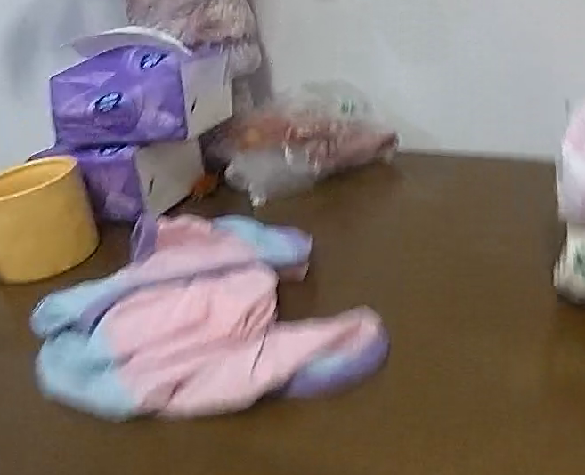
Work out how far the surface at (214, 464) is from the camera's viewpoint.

302 mm

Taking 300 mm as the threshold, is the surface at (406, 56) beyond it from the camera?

yes

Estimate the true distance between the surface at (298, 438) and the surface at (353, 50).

482 mm

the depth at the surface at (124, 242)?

556 mm

